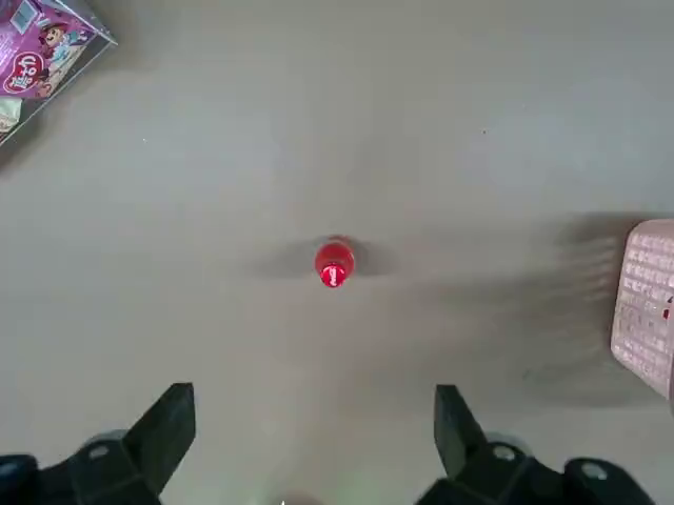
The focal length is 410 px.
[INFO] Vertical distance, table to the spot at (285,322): 0 millimeters.
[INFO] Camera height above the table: 630 millimeters.
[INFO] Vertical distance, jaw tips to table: 485 millimeters.
